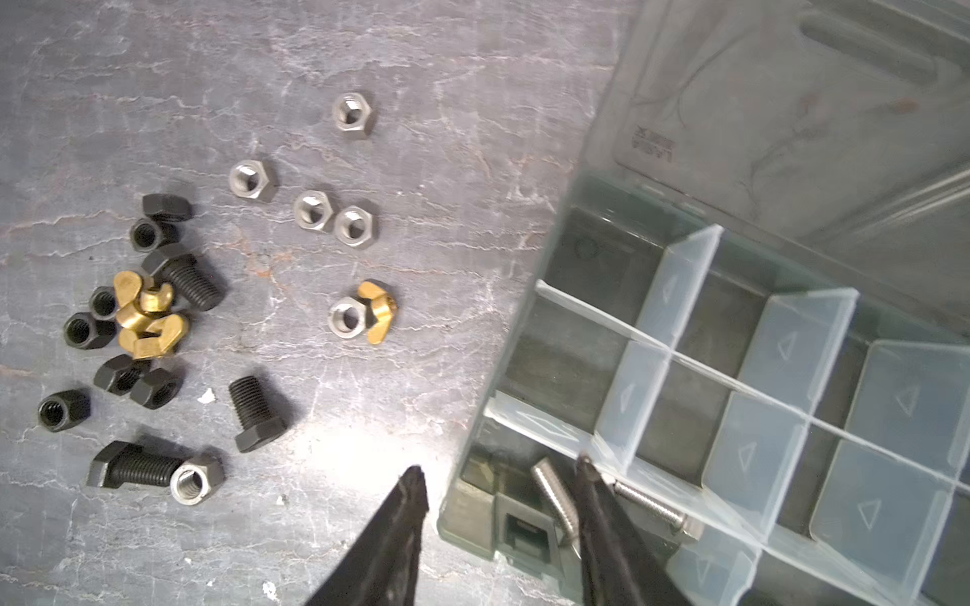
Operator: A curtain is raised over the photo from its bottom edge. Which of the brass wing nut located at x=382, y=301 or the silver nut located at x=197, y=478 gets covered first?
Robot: The silver nut
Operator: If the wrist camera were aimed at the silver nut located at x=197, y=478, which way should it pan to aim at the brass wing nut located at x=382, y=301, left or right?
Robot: Right
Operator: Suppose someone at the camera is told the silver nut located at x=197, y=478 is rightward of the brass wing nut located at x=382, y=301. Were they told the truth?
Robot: No
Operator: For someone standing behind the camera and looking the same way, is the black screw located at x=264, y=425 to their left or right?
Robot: Left
